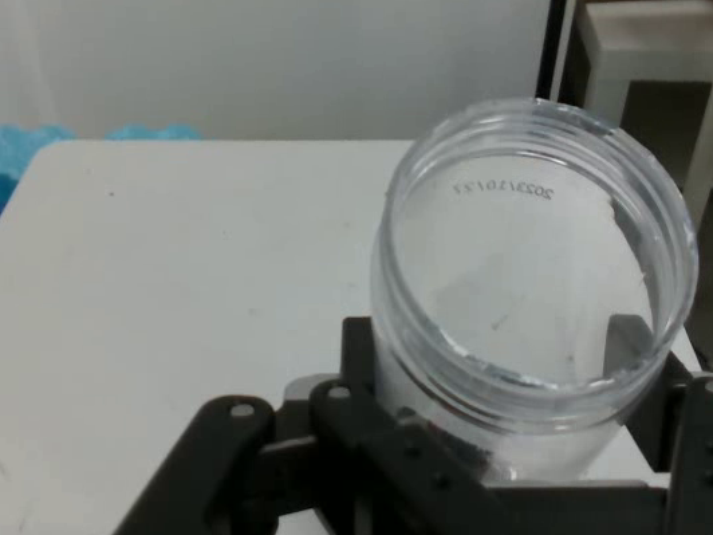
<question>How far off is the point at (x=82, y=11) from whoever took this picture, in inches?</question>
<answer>Maybe 42.0 in.</answer>
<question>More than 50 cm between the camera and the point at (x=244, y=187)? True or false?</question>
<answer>True.</answer>
